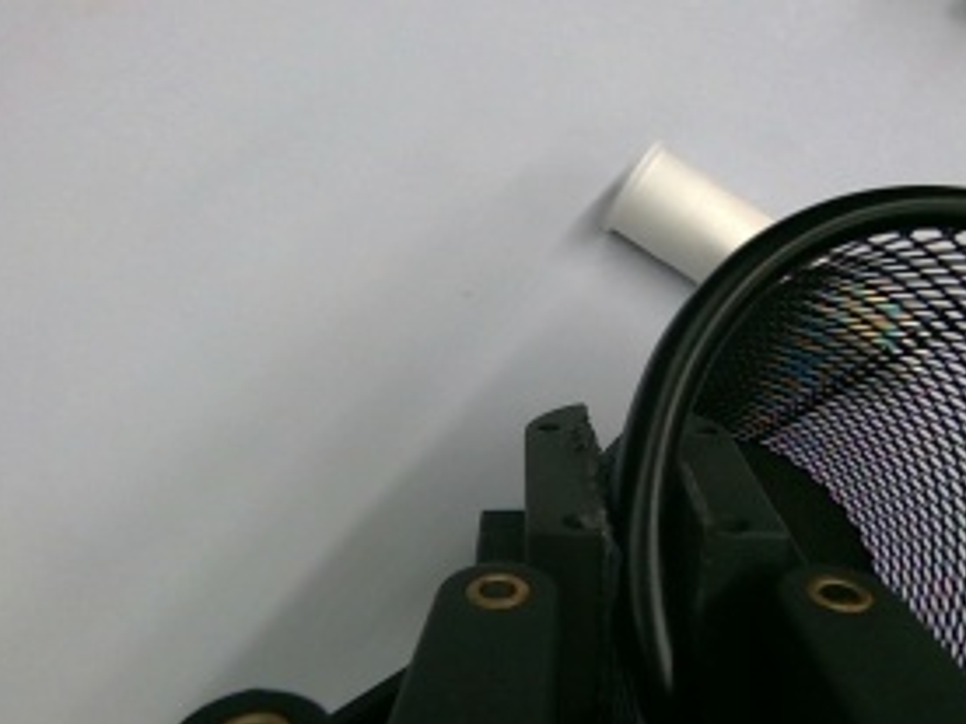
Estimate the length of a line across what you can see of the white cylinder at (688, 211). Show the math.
Actual span ≈ 2.4 cm
Edge pixels: (659, 259), (709, 179)
Apparent span = sqrt((709 - 659)^2 + (259 - 179)^2) = 94 px
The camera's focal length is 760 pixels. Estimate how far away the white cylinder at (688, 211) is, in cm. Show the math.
Distance from the camera = focal length * actual span / apparent span = 760 * 2.4 / 94 = 19.4 cm
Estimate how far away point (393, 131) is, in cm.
21.6
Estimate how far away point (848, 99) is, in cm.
24.4
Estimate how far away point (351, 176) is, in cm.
20.9
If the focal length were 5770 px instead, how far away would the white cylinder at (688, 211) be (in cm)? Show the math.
Distance from the camera = focal length * actual span / apparent span = 5770 * 2.4 / 94 = 147.3 cm
